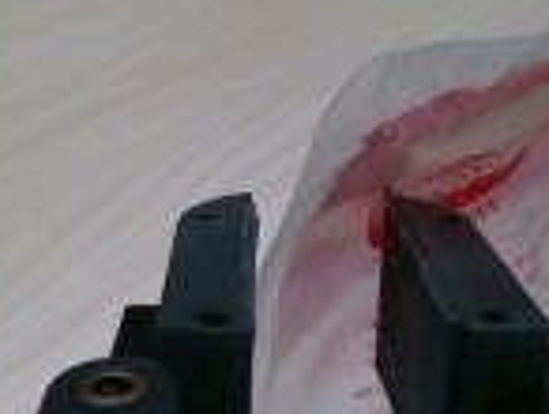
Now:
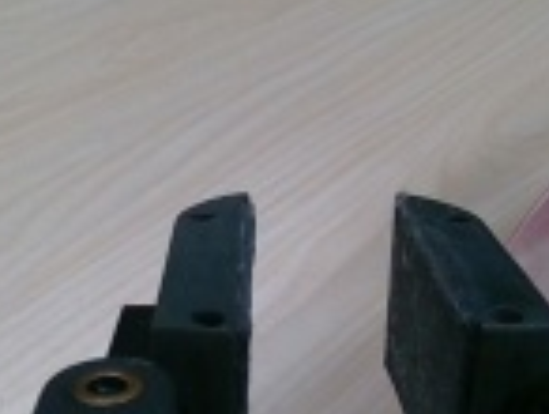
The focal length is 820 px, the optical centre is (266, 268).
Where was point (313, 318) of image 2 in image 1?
hidden
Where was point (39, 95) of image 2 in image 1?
[164, 64]
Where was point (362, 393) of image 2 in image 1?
hidden
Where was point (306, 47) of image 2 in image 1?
[433, 14]
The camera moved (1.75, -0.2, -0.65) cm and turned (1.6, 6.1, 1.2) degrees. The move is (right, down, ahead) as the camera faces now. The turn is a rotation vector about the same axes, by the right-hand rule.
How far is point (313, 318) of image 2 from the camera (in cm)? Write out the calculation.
In image 1: hidden, so can't triangulate
Depth ≈ 33.7 cm
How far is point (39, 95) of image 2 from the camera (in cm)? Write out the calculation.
In image 1: (164, 64)
Lens distortion: small
Without the rotation = (164, 64) rotated by (-1.6, -6.1, -1.2) degrees = (71, 88)
Parallax in x = 71 − 39 = 32 px
Pixels from centre = 71 − 266 = -195 px
Depth = (focal length × move right − pixels from centre × move ahead) ÷ parallax = (820 × 1.75 − (-195) × (-0.65)) ÷ 32 = (1435 − 126.75) ÷ 32 = 1308.25 ÷ 32 = 40.9 cm
